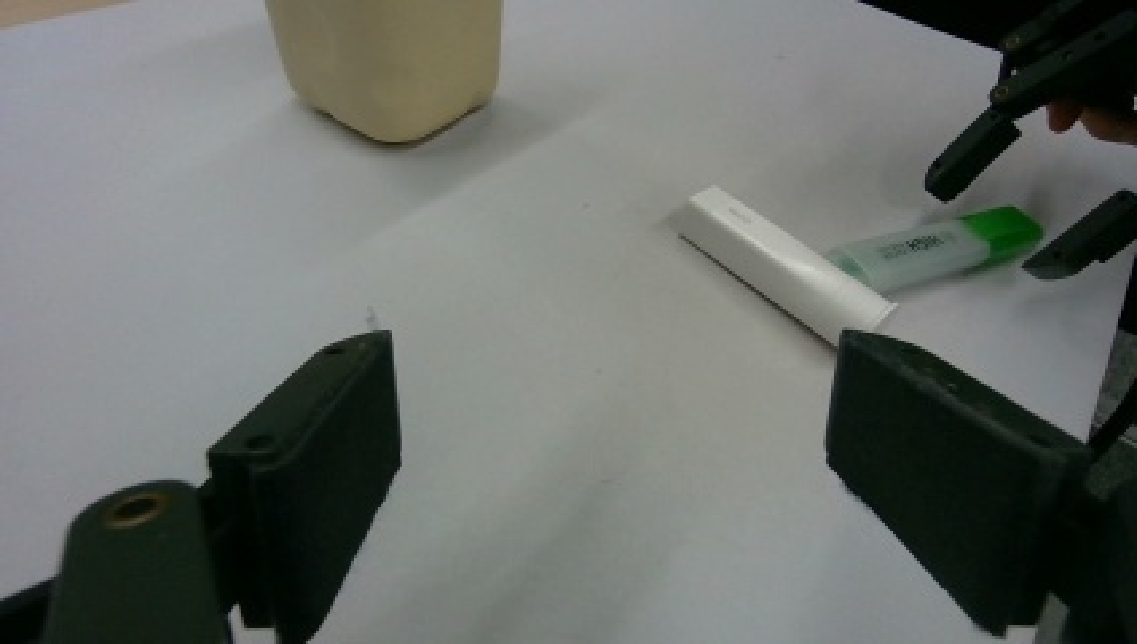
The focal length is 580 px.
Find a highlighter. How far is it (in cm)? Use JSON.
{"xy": [896, 261], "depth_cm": 24.0}
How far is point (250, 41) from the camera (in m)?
0.322
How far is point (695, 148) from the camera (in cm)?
30.5
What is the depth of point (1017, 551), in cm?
6.6
